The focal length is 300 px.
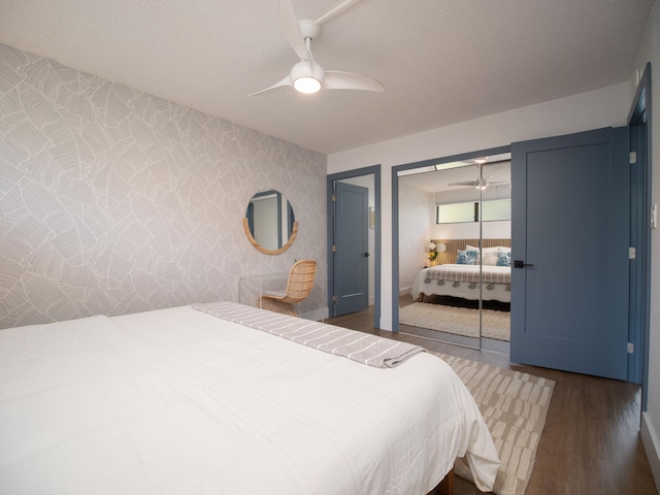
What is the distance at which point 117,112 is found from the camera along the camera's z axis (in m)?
2.55

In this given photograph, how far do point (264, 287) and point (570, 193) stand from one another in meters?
3.34

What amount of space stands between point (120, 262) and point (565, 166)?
4047 millimetres

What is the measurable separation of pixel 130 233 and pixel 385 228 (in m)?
2.85

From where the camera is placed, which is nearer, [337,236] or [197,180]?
[197,180]

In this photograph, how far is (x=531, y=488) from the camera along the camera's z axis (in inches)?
55.7

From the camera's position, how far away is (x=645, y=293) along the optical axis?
1.87 meters

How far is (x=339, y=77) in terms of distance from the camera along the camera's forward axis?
1871 mm

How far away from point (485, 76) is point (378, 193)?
1.82m

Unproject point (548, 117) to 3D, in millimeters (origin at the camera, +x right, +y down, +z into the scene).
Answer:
(2106, -1260, 2852)

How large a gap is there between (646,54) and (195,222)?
12.3 feet

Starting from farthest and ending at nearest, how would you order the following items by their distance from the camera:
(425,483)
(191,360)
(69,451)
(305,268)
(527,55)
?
1. (305,268)
2. (527,55)
3. (191,360)
4. (425,483)
5. (69,451)

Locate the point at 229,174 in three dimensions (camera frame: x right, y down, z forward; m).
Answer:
(-1.15, -0.83, 3.37)

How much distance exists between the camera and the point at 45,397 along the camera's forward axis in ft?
3.19

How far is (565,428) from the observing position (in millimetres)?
1860

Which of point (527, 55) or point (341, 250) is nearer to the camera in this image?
point (527, 55)

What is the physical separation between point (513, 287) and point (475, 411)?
2.06 meters

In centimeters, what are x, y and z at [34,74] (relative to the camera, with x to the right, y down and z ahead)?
(-217, -127, 217)

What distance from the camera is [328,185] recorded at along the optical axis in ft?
15.2

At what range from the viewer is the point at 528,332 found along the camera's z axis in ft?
9.34

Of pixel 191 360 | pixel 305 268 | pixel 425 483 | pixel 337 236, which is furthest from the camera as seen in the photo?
pixel 337 236

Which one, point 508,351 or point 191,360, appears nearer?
point 191,360

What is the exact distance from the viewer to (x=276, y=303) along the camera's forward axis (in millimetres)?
3697
